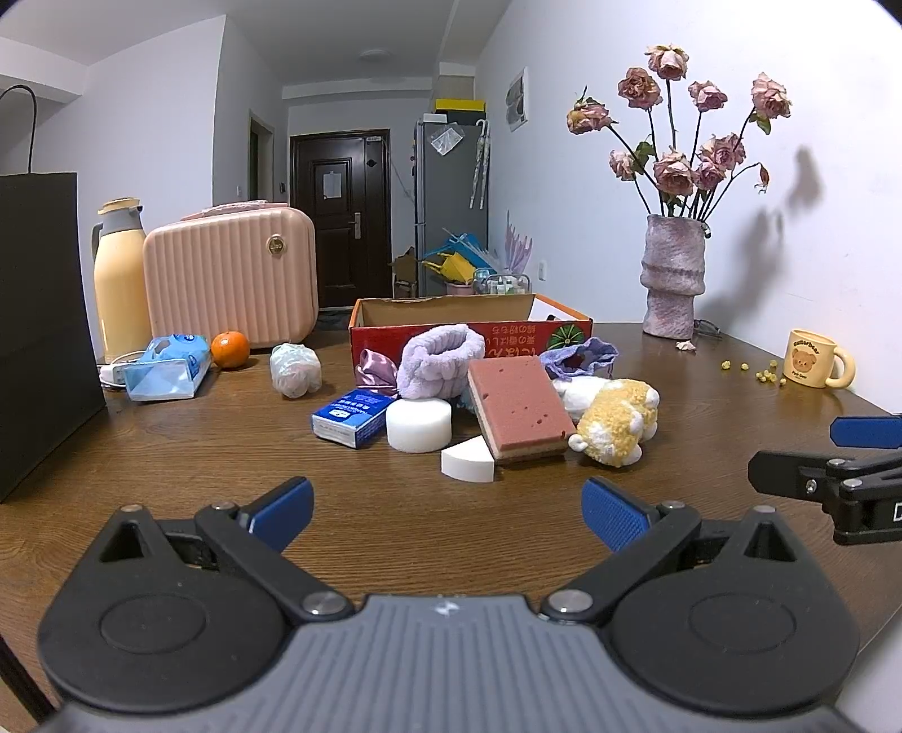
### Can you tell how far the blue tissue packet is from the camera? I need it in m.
approximately 0.375 m

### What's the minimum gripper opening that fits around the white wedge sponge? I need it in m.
approximately 0.043 m

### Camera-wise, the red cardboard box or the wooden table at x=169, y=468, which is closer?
the wooden table

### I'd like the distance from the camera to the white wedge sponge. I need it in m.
approximately 0.325 m

